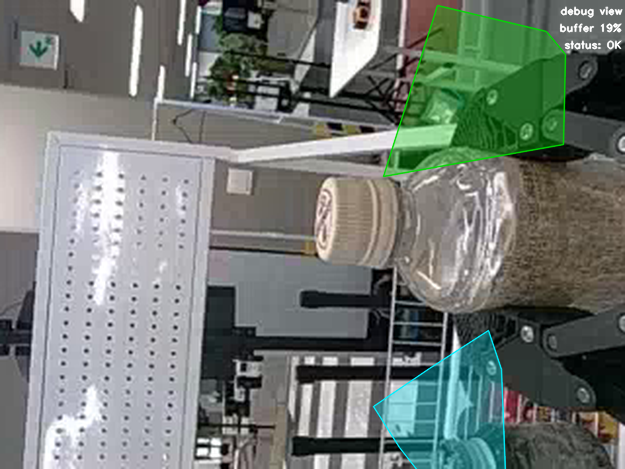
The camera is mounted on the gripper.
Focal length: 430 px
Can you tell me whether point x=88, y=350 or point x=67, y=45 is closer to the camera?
point x=88, y=350
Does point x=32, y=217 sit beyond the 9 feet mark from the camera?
no
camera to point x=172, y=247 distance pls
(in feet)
1.6
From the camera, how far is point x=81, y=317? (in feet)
1.6
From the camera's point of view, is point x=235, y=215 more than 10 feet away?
no
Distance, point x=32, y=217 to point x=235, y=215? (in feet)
3.1
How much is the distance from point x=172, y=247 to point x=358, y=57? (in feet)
4.0
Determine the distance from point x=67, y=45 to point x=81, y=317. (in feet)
9.9
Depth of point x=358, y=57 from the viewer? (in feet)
4.9
